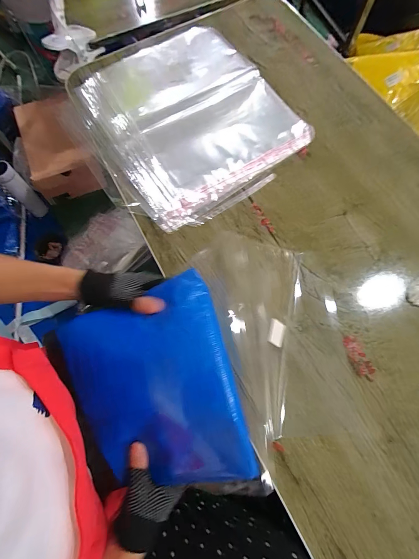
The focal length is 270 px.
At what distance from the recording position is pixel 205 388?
0.990ft

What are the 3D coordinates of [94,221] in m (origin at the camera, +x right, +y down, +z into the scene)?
(-0.459, -0.221, 1.071)

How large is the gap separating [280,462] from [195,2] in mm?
1090

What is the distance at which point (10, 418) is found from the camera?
0.203 meters

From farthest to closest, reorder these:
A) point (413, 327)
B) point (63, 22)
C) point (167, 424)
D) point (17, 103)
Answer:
point (17, 103), point (63, 22), point (413, 327), point (167, 424)

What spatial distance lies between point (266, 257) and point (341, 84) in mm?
451

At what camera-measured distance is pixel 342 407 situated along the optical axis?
1.342 ft

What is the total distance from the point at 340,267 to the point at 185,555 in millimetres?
510

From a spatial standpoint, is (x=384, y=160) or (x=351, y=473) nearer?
(x=351, y=473)

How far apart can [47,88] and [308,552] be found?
5.181 ft

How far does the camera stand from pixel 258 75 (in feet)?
2.197

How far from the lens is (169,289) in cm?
35.0

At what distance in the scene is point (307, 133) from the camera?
1.966 feet

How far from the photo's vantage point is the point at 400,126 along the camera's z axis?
0.612 metres

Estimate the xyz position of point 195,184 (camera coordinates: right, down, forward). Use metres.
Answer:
(-0.030, -0.182, 0.553)

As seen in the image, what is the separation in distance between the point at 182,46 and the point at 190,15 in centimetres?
13.9

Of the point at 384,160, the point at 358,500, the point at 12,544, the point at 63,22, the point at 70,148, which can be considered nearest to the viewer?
the point at 12,544

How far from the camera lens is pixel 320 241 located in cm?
52.2

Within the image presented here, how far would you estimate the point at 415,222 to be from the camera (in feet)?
1.765

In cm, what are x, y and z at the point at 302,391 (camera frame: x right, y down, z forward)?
(14.5, 18.0, 42.1)

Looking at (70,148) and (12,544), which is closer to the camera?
(12,544)

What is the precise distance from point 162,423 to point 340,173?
56.3 cm

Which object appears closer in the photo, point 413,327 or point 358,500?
point 358,500
